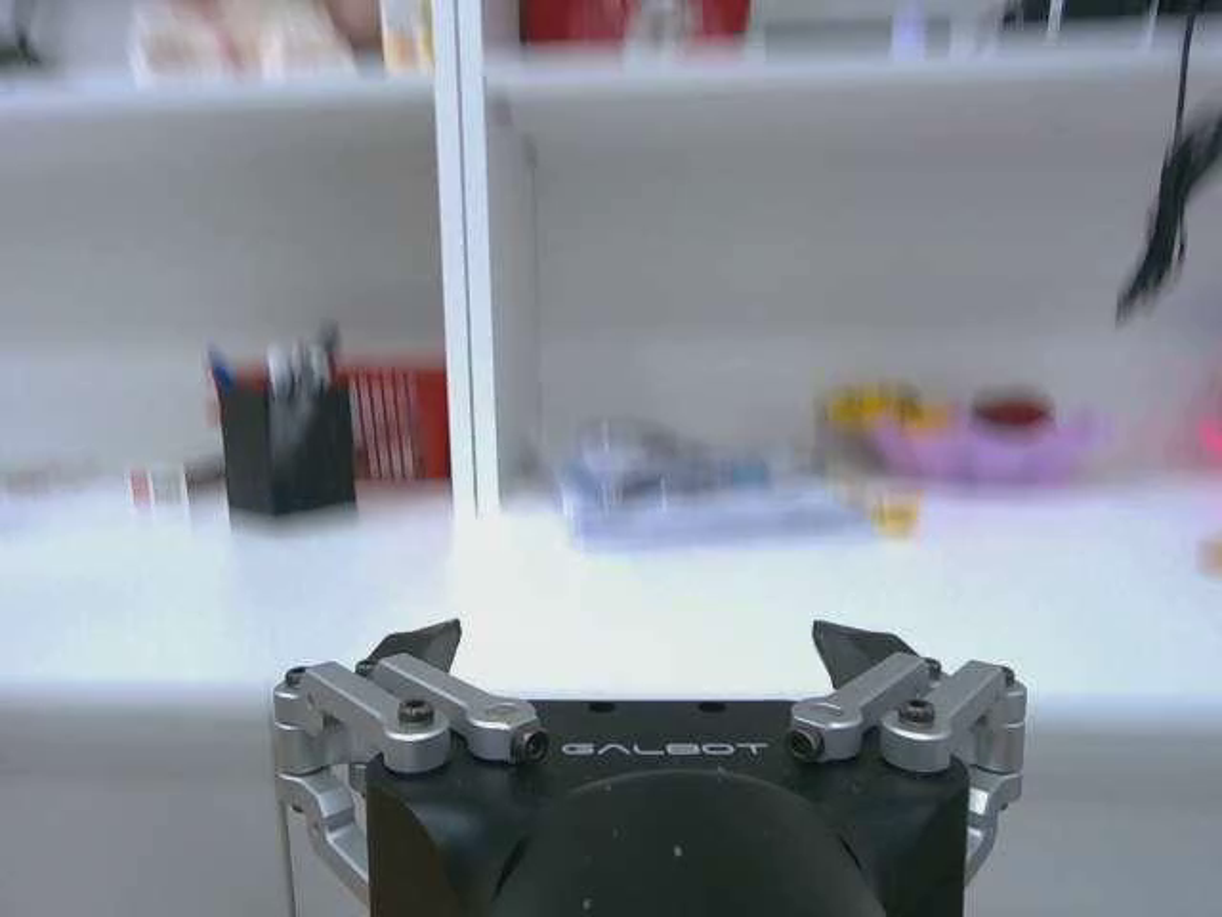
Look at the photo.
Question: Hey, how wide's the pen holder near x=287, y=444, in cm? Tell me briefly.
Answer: A gripper closing on the pen holder near x=287, y=444 needs an opening of about 9.7 centimeters.

